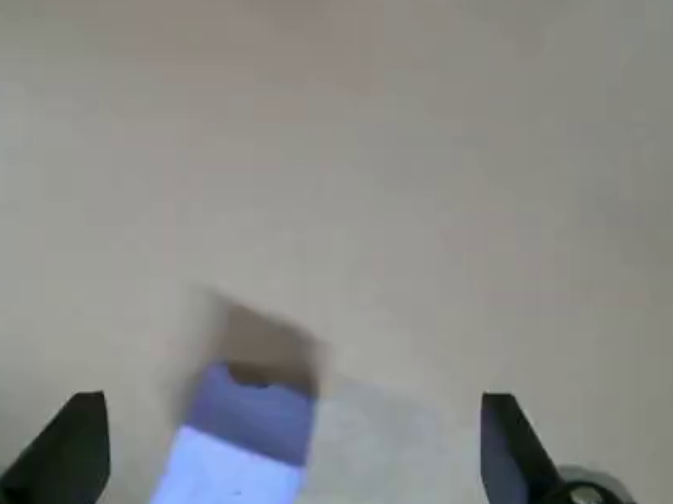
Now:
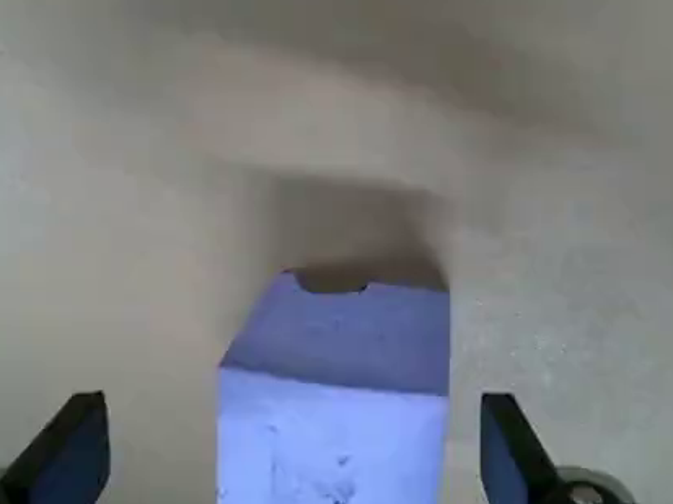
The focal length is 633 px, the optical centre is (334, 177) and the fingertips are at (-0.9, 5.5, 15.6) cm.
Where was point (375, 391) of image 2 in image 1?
[262, 455]
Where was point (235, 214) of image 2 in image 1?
[194, 319]
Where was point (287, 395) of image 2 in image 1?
[212, 448]
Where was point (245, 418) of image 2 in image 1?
[185, 458]
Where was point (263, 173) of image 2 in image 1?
[214, 294]
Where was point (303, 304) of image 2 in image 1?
[230, 390]
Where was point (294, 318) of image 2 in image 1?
[223, 398]
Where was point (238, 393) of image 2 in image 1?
[185, 442]
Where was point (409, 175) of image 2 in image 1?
[303, 318]
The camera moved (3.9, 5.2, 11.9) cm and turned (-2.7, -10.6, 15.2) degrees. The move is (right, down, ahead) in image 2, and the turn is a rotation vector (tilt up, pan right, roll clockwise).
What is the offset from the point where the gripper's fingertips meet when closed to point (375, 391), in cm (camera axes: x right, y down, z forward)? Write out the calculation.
Same point in image 1: (262, 455)
Lens distortion: small
Without the rotation = (262, 455) rotated by (2.7, 10.6, -15.2) degrees = (449, 416)
Disparity in x = 449 - 375 = 74 px
Pixels from centre = 449 - 334 = 115 px
Depth = (focal length * move right - pixels from centre * move ahead) / disparity = (633 * 3.9 - 115 * 11.9) / 74 = (2468.7 - 1368.5) / 74 = 1100.2 / 74 = 14.9 cm
Right of the camera = (x - centre x) * depth / focal length = (375 - 334) * 14.9 / 633 = 1.0 cm
Down from the camera = (y - centre y) * depth / focal length = (391 - 177) * 14.9 / 633 = 5.0 cm
Offset = (right, down, depth) - fingertips = (1.0, 5.0, 14.9) - (-0.9, 5.5, 15.6) = (1.9, -0.5, -0.7) cm
Between the fingers? yes
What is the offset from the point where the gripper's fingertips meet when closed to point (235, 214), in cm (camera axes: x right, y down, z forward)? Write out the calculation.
Same point in image 1: (194, 319)
Lens distortion: small
Without the rotation = (194, 319) rotated by (2.7, 10.6, -15.2) degrees = (350, 302)
Disparity in x = 350 - 235 = 115 px
Pixels from centre = 350 - 334 = 16 px
Depth = (focal length * move right - pixels from centre * move ahead) / disparity = (633 * 3.9 - 16 * 11.9) / 115 = (2468.7 - 190.4) / 115 = 2278.3 / 115 = 19.8 cm
Right of the camera = (x - centre x) * depth / focal length = (235 - 334) * 19.8 / 633 = -3.1 cm
Down from the camera = (y - centre y) * depth / focal length = (214 - 177) * 19.8 / 633 = 1.2 cm
Offset = (right, down, depth) - fingertips = (-3.1, 1.2, 19.8) - (-0.9, 5.5, 15.6) = (-2.2, -4.3, 4.2) cm
Between the fingers? no
